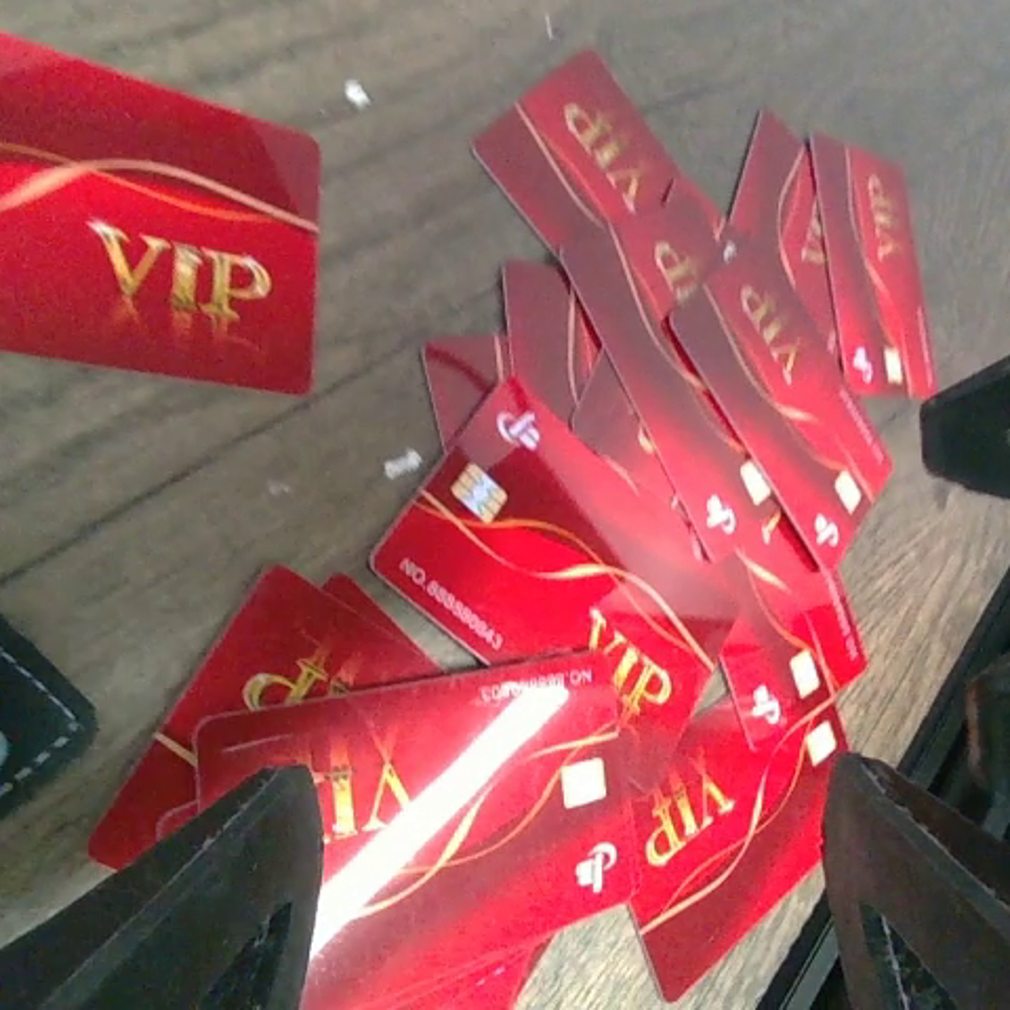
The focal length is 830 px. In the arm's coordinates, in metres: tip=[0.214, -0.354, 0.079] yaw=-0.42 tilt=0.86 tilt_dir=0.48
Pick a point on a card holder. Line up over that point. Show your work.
Card holder: at (38, 710)
Going straight down, the gripper lands at: (358, 767)
Gap right in the picture: about -0.051 m
Gap up in the picture: about 0.011 m
Picture right, in the arm's axes = (cos(yaw), sin(yaw)) = (cos(-0.42), sin(-0.42)) = (0.913, -0.408)
Picture up, in the arm's axes = (-sin(yaw), cos(yaw)) = (0.408, 0.913)
Move = gap right * picture right + gap up * picture up = -0.051 * (0.913, -0.408) + 0.011 * (0.408, 0.913) = (-0.042, 0.031) m
New position = tip + move = (0.214, -0.354) + (-0.042, 0.031) = (0.172, -0.323) m
Distance to move = sqrt((-0.042)^2 + 0.031^2) = 0.052 m
Already lined up (within 0.02 m)? 0.052 >= 0.02, so no
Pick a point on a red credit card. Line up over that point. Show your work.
Red credit card: at (89, 215)
Going straight down, the gripper lands at: (358, 767)
Gap right in the picture: about -0.051 m
Gap up in the picture: about 0.092 m
Picture right, in the arm's axes = (cos(yaw), sin(yaw)) = (cos(-0.42), sin(-0.42)) = (0.913, -0.408)
Picture up, in the arm's axes = (-sin(yaw), cos(yaw)) = (0.408, 0.913)
Move = gap right * picture right + gap up * picture up = -0.051 * (0.913, -0.408) + 0.092 * (0.408, 0.913) = (-0.009, 0.105) m
New position = tip + move = (0.214, -0.354) + (-0.009, 0.105) = (0.205, -0.249) m
Distance to move = sqrt((-0.009)^2 + 0.105^2) = 0.105 m
Already lined up (within 0.02 m)? 0.105 >= 0.02, so no
